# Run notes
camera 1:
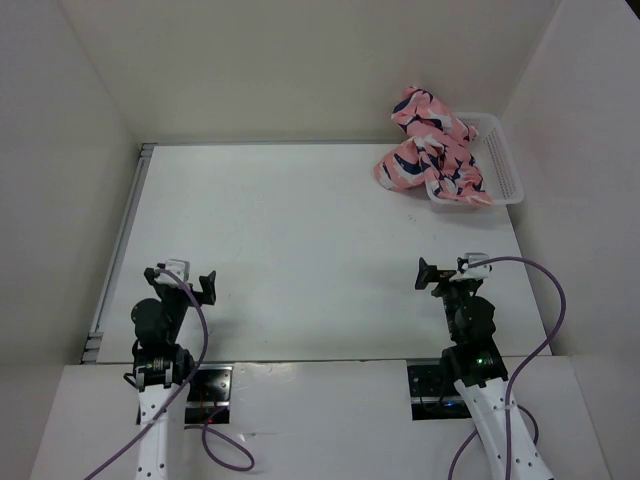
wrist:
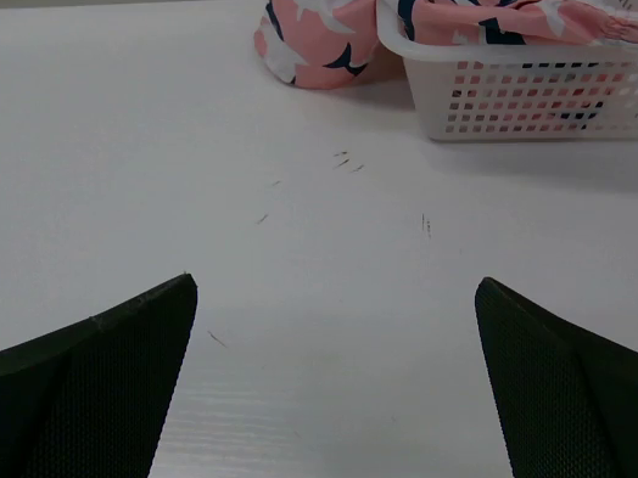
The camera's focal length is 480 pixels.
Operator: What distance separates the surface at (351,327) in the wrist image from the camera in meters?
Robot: 0.290 m
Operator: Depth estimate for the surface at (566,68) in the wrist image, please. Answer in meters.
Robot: 0.289 m
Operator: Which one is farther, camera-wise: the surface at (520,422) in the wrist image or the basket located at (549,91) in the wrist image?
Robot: the basket located at (549,91) in the wrist image
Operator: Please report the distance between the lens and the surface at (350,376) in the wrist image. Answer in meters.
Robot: 0.272 m
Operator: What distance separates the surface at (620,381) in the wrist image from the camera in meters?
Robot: 0.069 m
